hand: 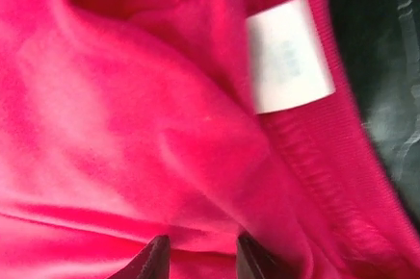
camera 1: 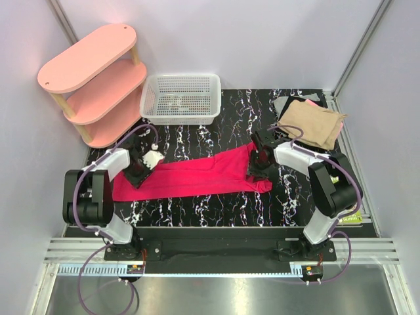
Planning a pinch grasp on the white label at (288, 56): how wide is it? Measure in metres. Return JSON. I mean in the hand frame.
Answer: {"estimate_m": 0.020}
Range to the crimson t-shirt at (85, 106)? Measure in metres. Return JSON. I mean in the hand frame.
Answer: {"estimate_m": 0.118}
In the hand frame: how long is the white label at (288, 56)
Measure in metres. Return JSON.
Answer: {"estimate_m": 0.028}
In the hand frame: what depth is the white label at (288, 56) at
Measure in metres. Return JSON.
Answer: {"estimate_m": 0.102}
